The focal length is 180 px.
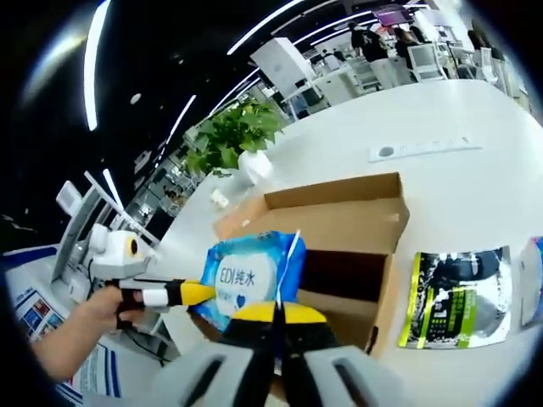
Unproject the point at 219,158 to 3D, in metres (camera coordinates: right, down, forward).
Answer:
(-0.199, -0.202, 0.550)

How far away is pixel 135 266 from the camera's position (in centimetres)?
18.4

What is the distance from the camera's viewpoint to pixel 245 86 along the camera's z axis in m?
4.952

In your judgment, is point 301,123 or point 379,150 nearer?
point 379,150

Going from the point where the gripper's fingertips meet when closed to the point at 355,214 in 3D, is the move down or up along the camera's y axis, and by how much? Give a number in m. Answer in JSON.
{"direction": "up", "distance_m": 0.060}

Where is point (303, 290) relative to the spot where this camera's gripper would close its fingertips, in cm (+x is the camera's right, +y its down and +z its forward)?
(2.6, 5.6, 13.0)

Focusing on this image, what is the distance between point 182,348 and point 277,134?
1130mm

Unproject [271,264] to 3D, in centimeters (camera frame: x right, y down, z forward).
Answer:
(-0.6, 3.7, 13.9)

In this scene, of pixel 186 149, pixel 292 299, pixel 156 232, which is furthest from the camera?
pixel 186 149

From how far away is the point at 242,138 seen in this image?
1.710ft

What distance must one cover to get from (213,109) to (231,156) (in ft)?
22.143

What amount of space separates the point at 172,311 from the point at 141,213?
6.545 meters

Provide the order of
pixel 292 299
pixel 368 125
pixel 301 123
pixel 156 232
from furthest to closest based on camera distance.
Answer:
1. pixel 156 232
2. pixel 301 123
3. pixel 368 125
4. pixel 292 299

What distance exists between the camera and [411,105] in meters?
0.380

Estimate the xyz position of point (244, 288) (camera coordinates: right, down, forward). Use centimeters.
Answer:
(-3.0, 6.2, 14.7)

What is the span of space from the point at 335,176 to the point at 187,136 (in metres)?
7.058

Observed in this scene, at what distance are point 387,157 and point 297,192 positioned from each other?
0.721 feet

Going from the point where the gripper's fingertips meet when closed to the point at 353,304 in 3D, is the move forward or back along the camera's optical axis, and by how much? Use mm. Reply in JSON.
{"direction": "forward", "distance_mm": 68}

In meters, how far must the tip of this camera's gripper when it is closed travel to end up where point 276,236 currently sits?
0.046

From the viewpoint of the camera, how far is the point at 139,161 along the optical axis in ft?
14.761

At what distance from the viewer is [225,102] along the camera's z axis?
17.735ft

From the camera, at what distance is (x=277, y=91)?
185.28 inches

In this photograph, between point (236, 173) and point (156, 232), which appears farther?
point (156, 232)

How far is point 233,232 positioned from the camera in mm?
354

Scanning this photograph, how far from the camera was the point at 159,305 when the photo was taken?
0.157 metres

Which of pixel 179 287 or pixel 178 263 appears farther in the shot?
pixel 178 263

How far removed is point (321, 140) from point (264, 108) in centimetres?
23.1
